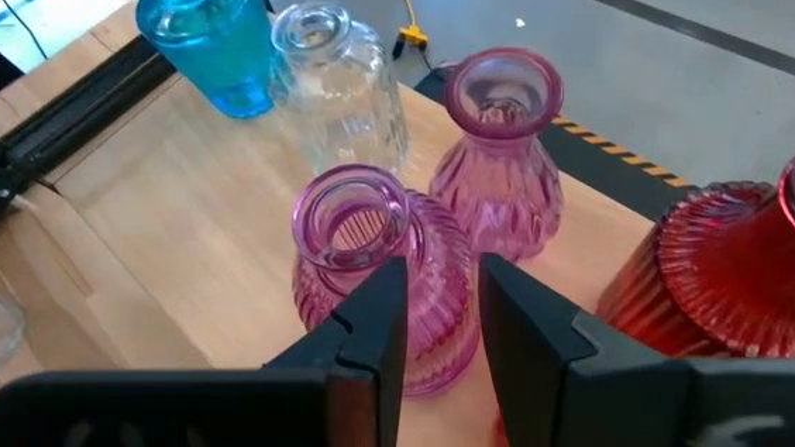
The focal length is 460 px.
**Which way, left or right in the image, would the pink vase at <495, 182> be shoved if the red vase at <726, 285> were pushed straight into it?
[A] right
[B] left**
B

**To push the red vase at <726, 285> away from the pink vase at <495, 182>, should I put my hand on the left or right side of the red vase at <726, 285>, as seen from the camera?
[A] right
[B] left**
B

